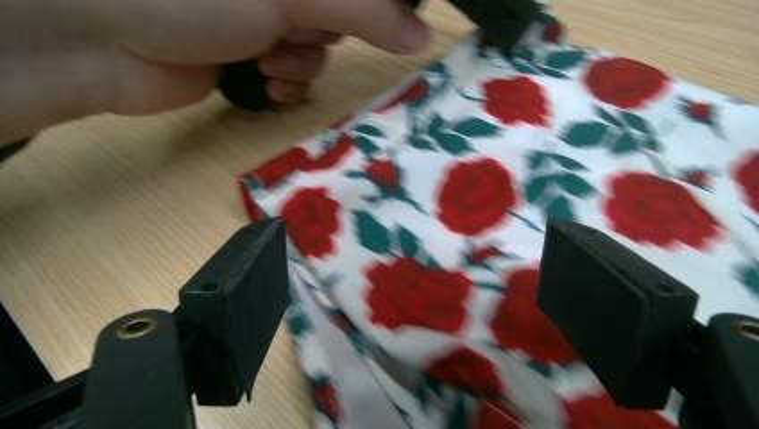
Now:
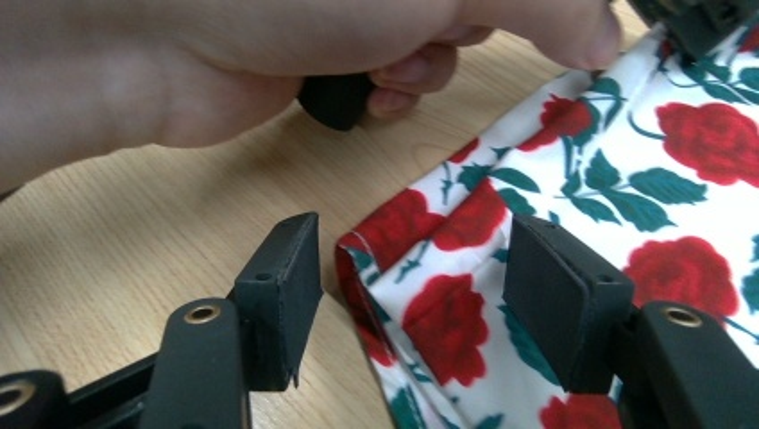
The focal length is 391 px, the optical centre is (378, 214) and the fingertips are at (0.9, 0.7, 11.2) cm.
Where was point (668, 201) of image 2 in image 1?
[471, 135]
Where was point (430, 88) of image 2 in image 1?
[306, 77]
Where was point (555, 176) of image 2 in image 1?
[401, 130]
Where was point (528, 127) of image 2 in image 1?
[385, 100]
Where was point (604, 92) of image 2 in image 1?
[436, 71]
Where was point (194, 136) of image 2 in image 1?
[131, 106]
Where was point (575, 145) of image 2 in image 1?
[413, 107]
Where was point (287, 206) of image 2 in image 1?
[217, 170]
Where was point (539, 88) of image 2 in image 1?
[405, 76]
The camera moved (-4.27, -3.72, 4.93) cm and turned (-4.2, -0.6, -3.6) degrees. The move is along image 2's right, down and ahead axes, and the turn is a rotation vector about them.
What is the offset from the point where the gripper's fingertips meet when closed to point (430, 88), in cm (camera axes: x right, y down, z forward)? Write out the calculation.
In image 1: (306, 77)
Lens distortion: small
Without the rotation = (306, 77) rotated by (4.2, 0.6, 3.6) degrees = (318, 40)
Disparity in x = 318 − 430 = -112 px
Pixels from centre = 318 − 378 = -60 px
Depth = (focal length × move right − pixels from centre × move ahead) / disparity = (391 × (-4.27) − (-60) × 4.93) / (-112) = (-1669.57 − (-295.8)) / (-112) = -1373.77 / (-112) = 12.3 cm
Right of the camera = (x − centre x) × depth / focal length = (430 − 378) × 12.3 / 391 = 1.6 cm
Down from the camera = (y − centre y) × depth / focal length = (88 − 214) × 12.3 / 391 = -4.0 cm
Offset = (right, down, depth) − fingertips = (1.6, -4.0, 12.3) − (0.9, 0.7, 11.2) = (0.7, -4.7, 1.1) cm
If I closed now, would that point be between the fingertips? no
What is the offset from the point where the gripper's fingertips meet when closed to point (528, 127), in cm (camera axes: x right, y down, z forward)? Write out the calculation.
In image 1: (385, 100)
Lens distortion: small
Without the rotation = (385, 100) rotated by (4.2, 0.6, 3.6) degrees = (398, 69)
Disparity in x = 398 − 528 = -130 px
Pixels from centre = 398 − 378 = 20 px
Depth = (focal length × move right − pixels from centre × move ahead) / disparity = (391 × (-4.27) − 20 × 4.93) / (-130) = (-1669.57 − 98.6) / (-130) = -1768.17 / (-130) = 13.6 cm
Right of the camera = (x − centre x) × depth / focal length = (528 − 378) × 13.6 / 391 = 5.2 cm
Down from the camera = (y − centre y) × depth / focal length = (127 − 214) × 13.6 / 391 = -3.0 cm
Offset = (right, down, depth) − fingertips = (5.2, -3.0, 13.6) − (0.9, 0.7, 11.2) = (4.3, -3.7, 2.4) cm
If I closed now, would that point be between the fingertips? no
